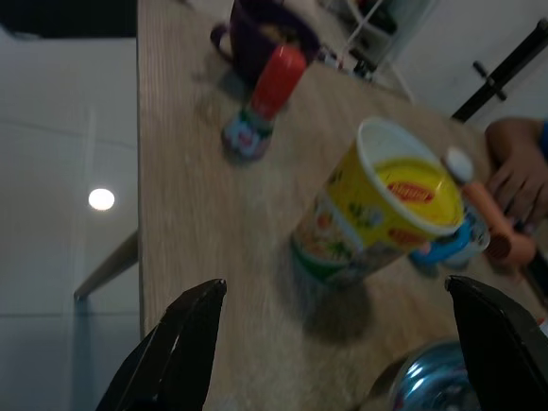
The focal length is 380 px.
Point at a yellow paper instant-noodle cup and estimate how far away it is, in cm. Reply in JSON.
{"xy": [389, 198], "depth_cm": 20.2}
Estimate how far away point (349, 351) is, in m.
0.256
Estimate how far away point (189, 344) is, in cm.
8.2
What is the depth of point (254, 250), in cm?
27.0
